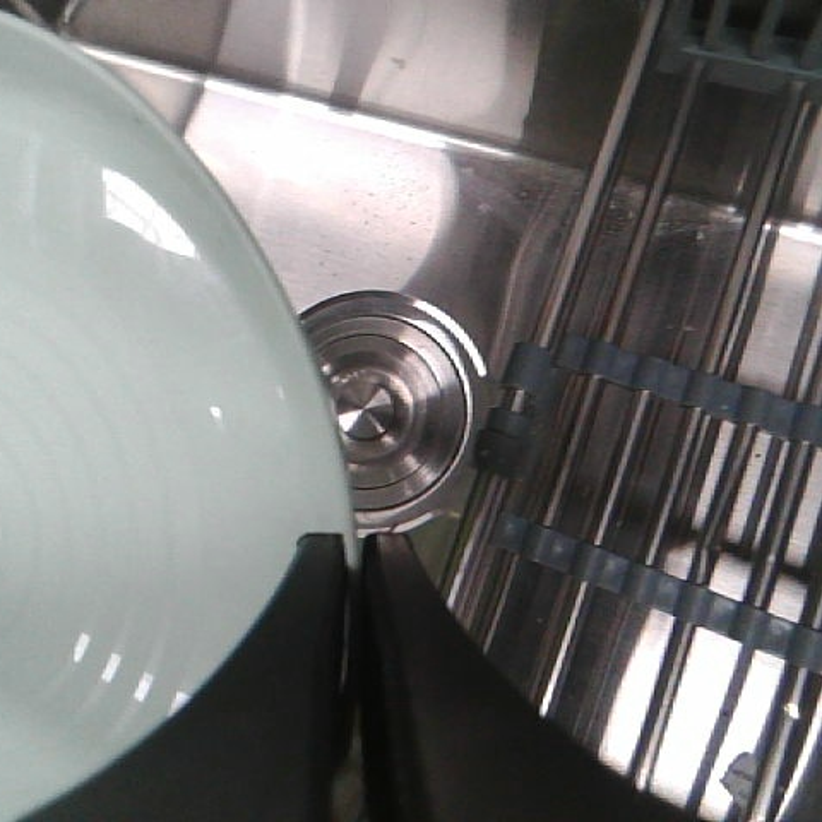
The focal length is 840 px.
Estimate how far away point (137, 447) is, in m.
0.141
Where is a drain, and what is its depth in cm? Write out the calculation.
Location: (391, 413)
Opposite edges: (377, 291), (436, 502)
Size in pixels = √((436 − 377)² + (502 − 291)²) = 219 px
True size ≈ 12.6 cm
Distance from the camera = focal length × true size / size in pixels = 840 × 12.6 / 219 = 48.3 cm
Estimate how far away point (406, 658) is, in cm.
8.3
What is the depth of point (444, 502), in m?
0.455
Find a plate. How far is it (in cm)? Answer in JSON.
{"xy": [17, 430], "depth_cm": 14.6}
